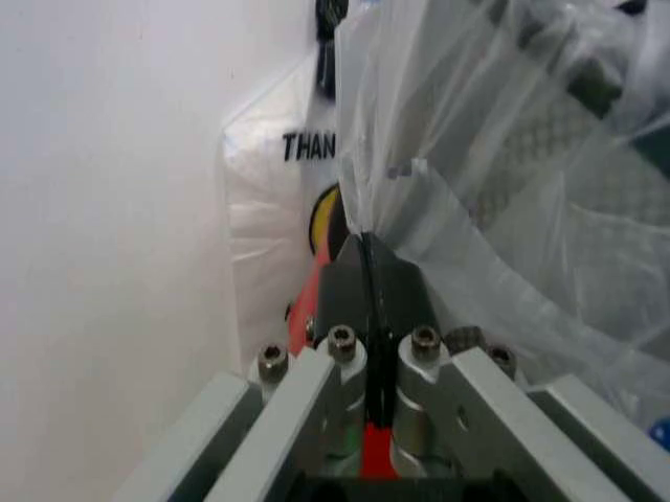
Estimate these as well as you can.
Input: I want to know how far point column 97, row 472 is from point column 317, row 32. (Unit: centimeters)
Output: 45 centimetres
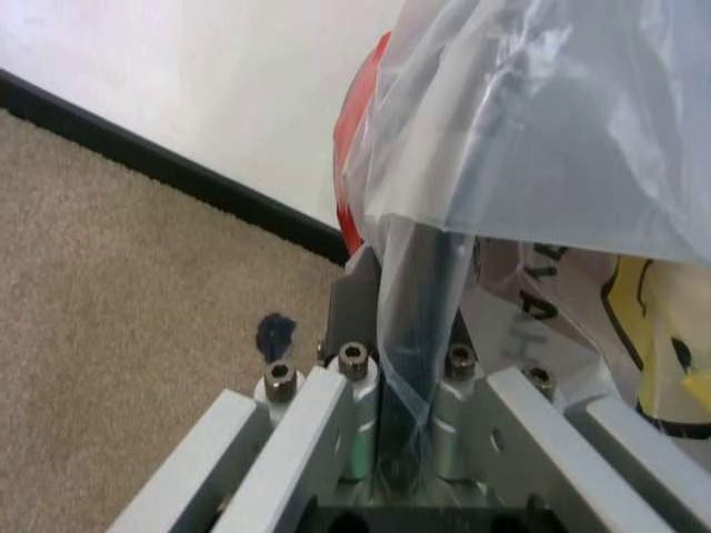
Input: I want to know how far point column 29, row 204 is from the black baseboard at column 166, row 167. (Unit: centimeters)
Output: 16 centimetres
